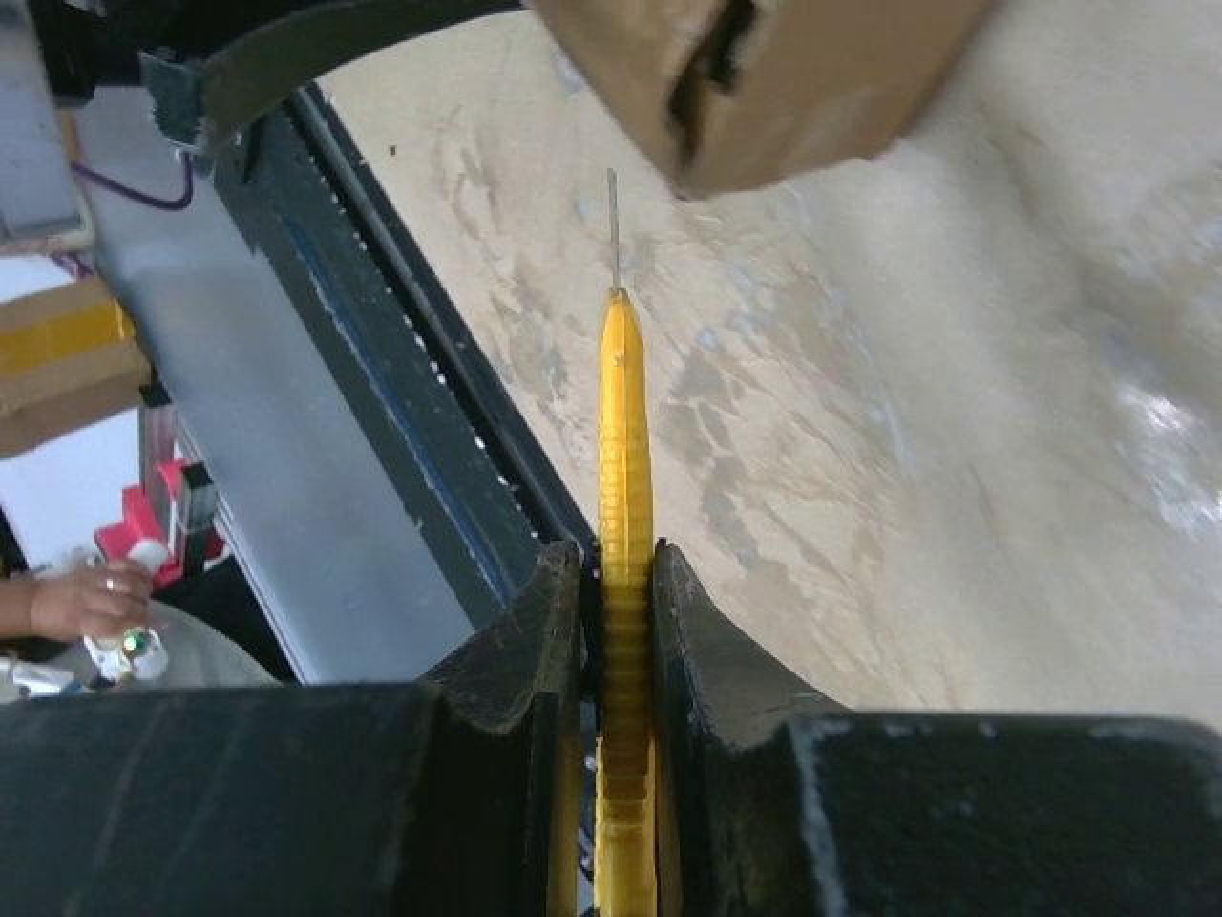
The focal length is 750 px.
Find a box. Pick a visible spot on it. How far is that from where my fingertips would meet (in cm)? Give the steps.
Where the fingertips would meet: at (618, 560), depth ≈ 14.9 cm
Box: at (73, 367), depth ≈ 76.9 cm
Ahead = object depth − fingertip depth = 76.9 − 14.9 = 62.0 cm
Right of the fingertips ≈ -57.2 cm
Down from the fingertips ≈ -12.4 cm
Straight-line distance = √(ahead² + right² + down²) = √(62.0² + (-57.2)² + (-12.4)²) = 85.3 cm
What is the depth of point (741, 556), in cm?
29.4
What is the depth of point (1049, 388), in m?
0.194
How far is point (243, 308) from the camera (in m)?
0.578
